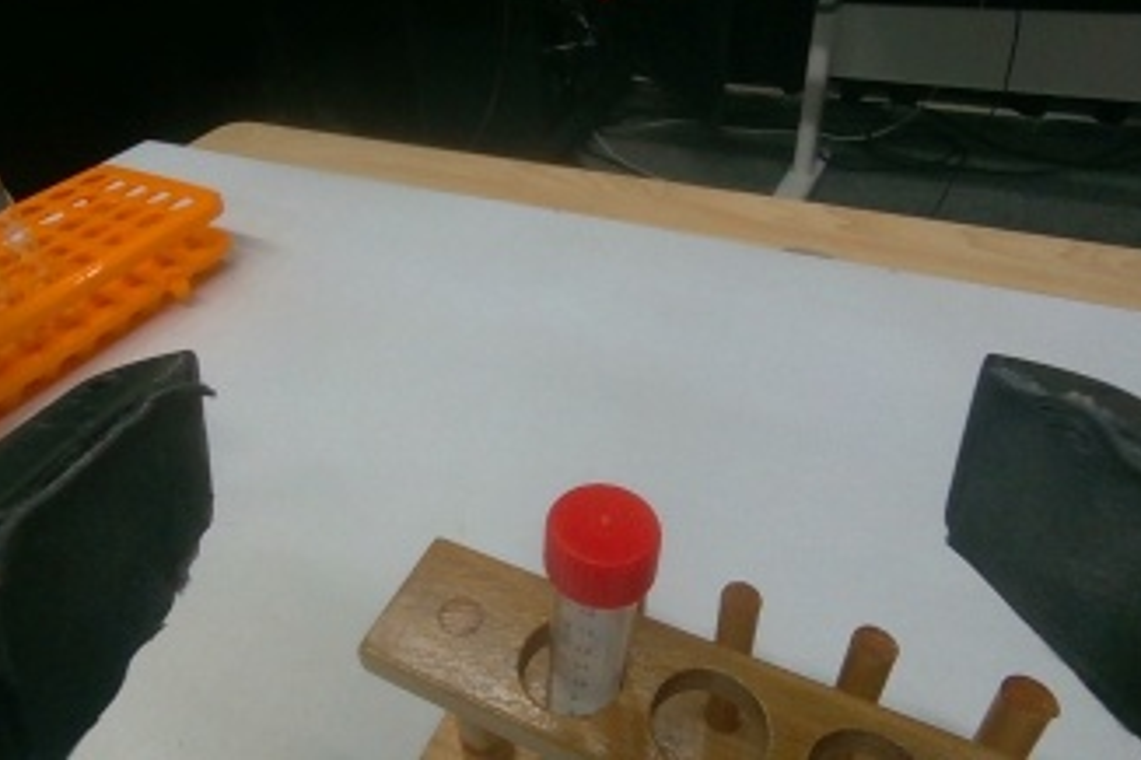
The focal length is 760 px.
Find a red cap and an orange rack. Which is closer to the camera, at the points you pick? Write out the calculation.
Red cap: at (600, 558), depth: about 12.8 cm
Orange rack: at (127, 243), depth: about 41.3 cm
Depths: 12.8 < 41.3
Answer: red cap
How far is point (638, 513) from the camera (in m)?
0.14
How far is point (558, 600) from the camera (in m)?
0.14
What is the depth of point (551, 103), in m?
1.80
